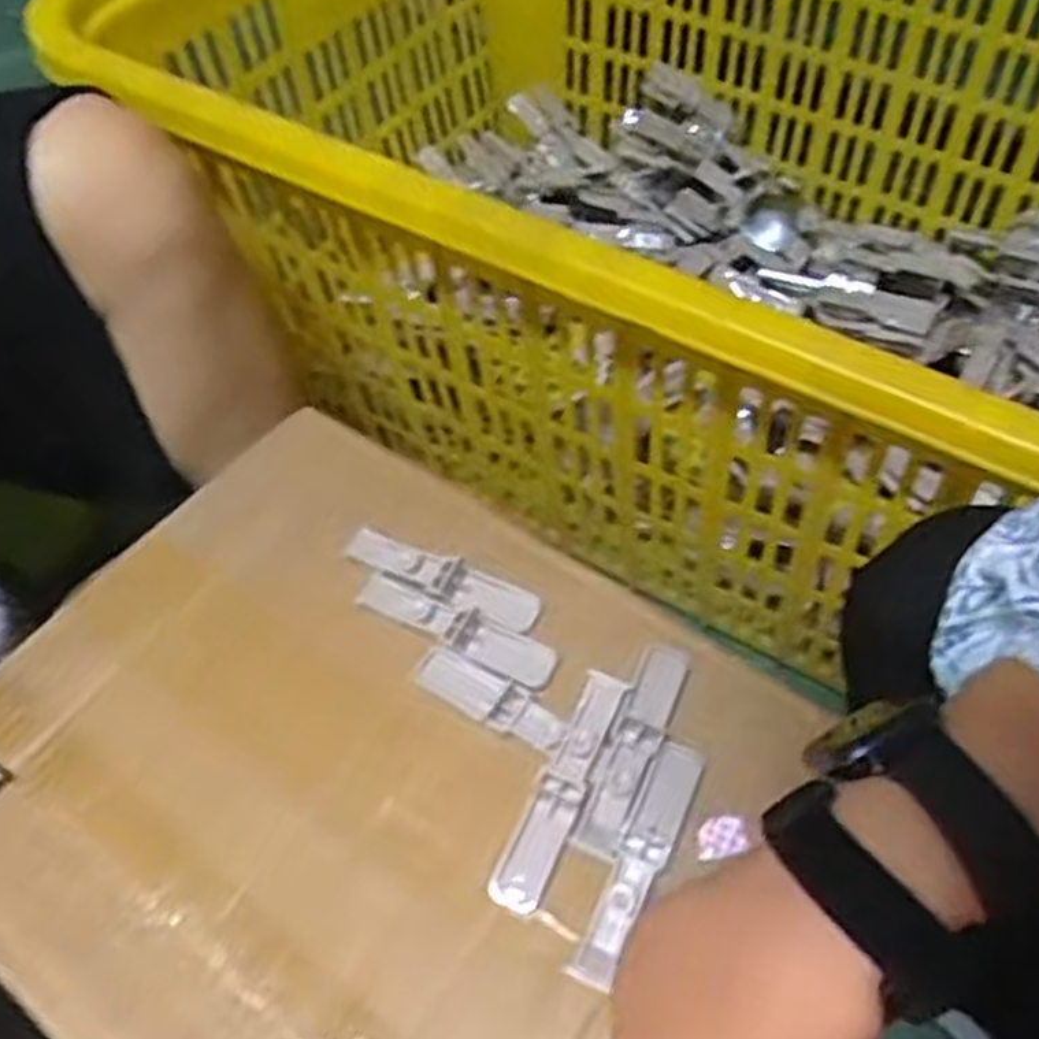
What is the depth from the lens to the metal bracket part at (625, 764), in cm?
43.1
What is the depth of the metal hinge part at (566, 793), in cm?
41.9
